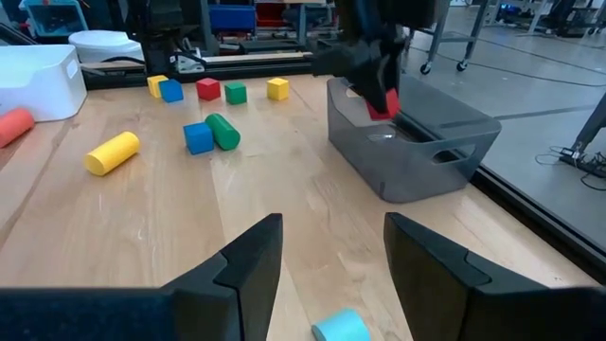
1. Which of the gripper's sides, right or left, faces the blue cube seen at (196, 132) from the wrist camera's view?
left
2. Suppose the picture is reflected across a vertical line. Would the green cylinder seen at (225, 135) then sit to the left or right of the yellow cylinder seen at (112, 152)?
left
3. Which direction word would mislead someone about where the yellow cylinder seen at (112, 152) is relative to the green cylinder seen at (225, 135), left or right?
right
